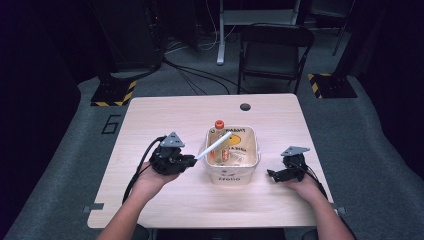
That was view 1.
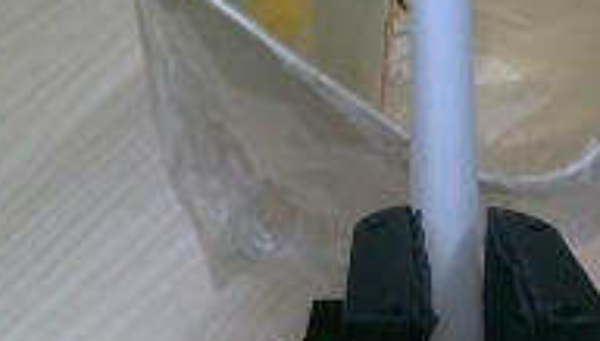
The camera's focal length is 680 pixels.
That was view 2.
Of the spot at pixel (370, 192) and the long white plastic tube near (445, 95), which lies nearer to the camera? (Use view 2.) long white plastic tube near (445, 95)
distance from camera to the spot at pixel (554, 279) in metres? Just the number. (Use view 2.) 0.081
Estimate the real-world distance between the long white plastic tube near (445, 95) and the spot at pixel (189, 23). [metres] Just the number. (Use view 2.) 0.088
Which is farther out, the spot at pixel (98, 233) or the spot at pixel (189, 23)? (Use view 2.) spot at pixel (98, 233)
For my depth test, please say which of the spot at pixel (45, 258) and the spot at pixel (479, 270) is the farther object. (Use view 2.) spot at pixel (45, 258)
